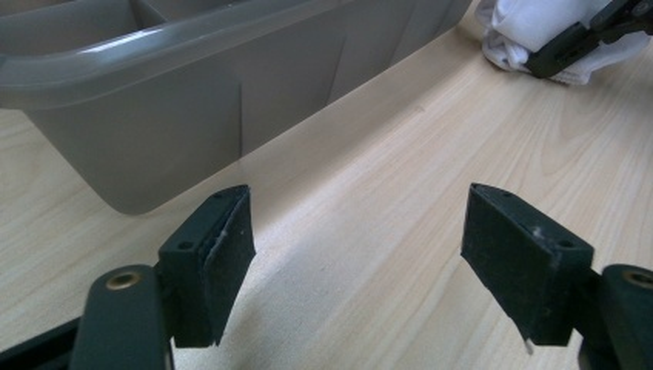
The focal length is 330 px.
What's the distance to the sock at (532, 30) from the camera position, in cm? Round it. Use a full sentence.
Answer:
The distance between the lens and the sock at (532, 30) is 22 cm.
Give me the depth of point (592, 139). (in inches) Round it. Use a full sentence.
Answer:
The camera is separated from point (592, 139) by 9 in.
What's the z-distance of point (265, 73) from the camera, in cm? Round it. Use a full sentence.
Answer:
In camera coordinates, point (265, 73) has a depth of 13 cm.
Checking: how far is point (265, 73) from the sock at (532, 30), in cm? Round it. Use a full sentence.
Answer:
Between point (265, 73) and the sock at (532, 30), the distance is 20 cm.
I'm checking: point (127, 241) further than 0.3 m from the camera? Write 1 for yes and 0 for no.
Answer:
0
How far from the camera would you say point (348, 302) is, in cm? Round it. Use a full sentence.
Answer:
Point (348, 302) sits 13 cm from the camera.
